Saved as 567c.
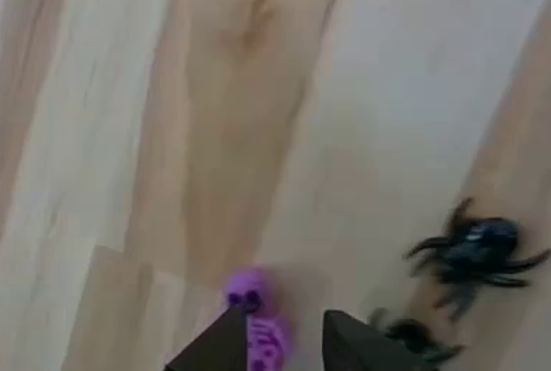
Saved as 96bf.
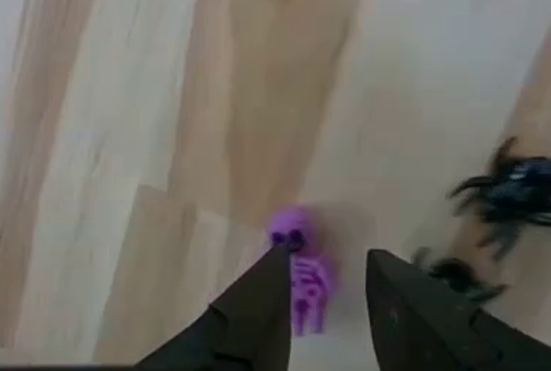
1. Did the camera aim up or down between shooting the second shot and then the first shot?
Up.
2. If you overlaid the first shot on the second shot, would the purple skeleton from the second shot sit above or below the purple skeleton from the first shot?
Above.
